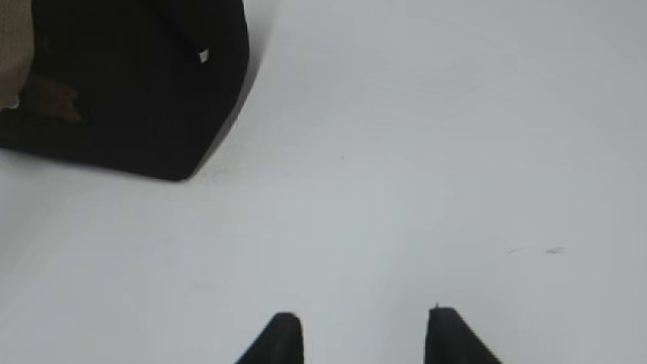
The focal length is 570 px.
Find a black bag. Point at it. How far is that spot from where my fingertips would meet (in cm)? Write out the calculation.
Where the fingertips would meet: pixel (366, 354), depth ≈ 12.1 cm
Black bag: pixel (140, 73), depth ≈ 38.4 cm
Forward = object depth - fingertip depth = 38.4 - 12.1 = 26.3 cm
Right of the fingertips ≈ -15.5 cm
Down from the fingertips ≈ -13.5 cm
Distance = sqrt(forward^2 + right^2 + down^2) = sqrt(26.3^2 + (-15.5)^2 + (-13.5)^2) = 33.4 cm
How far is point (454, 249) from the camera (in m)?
0.41
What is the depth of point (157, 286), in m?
0.38
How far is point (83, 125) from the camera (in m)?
0.41
